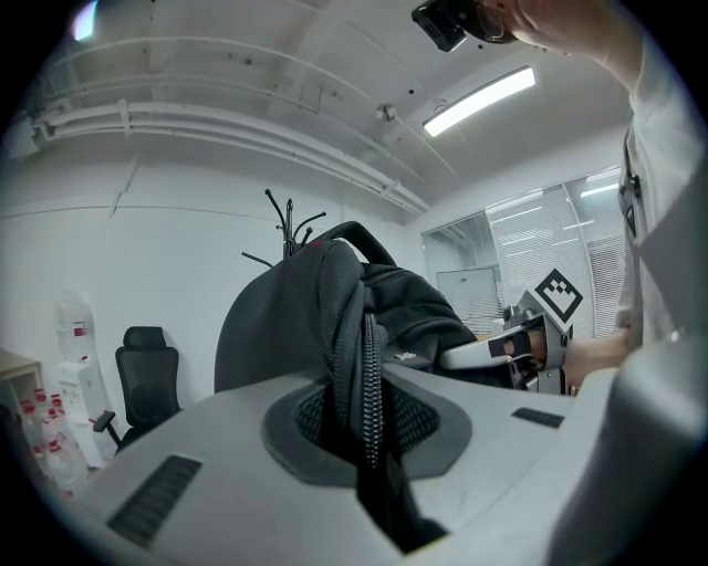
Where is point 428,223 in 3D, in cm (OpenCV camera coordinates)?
(117.3, -94.2, 249.1)

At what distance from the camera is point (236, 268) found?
1.262 metres

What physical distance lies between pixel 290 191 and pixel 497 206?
2593mm

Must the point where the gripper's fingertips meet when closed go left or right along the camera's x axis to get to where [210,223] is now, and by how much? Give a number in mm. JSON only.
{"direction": "left", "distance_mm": 1277}

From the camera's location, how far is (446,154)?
2101 millimetres

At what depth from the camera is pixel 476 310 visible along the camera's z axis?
233.5cm

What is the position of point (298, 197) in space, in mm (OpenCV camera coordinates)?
(-651, -958, 1710)

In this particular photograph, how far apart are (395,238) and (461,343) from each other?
102.36 inches

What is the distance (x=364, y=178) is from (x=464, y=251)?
1.826 meters

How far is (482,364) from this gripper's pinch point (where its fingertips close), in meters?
0.145

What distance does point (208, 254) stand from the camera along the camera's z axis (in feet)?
3.683

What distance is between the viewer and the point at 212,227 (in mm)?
1158

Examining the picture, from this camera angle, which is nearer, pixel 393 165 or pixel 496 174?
pixel 496 174

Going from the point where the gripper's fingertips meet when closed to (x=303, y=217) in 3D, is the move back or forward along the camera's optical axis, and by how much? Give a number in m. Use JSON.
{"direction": "forward", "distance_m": 1.614}

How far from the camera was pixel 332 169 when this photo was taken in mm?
1586

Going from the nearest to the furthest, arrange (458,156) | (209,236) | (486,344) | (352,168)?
(486,344)
(209,236)
(352,168)
(458,156)

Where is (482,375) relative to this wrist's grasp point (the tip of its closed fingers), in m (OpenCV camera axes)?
(0.140, 0.056, 0.043)

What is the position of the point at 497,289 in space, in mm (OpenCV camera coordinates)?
(2127, 107, 2078)

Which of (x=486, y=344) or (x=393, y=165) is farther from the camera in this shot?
(x=393, y=165)

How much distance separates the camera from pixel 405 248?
2.724 meters

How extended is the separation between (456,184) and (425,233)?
3.040 feet

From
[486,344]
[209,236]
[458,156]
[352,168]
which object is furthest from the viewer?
[458,156]

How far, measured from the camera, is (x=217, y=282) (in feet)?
3.781

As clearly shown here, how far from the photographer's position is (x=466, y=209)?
6.628 feet

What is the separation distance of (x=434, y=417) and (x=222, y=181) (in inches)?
80.48

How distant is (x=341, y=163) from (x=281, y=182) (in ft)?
2.266

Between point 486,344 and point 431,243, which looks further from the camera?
point 431,243
